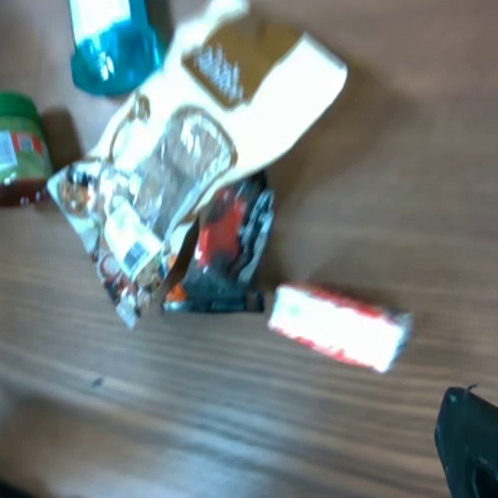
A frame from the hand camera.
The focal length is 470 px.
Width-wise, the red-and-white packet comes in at 3.4 cm.
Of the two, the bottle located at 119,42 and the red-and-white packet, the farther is the bottle.
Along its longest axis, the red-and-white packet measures 7.3 cm.
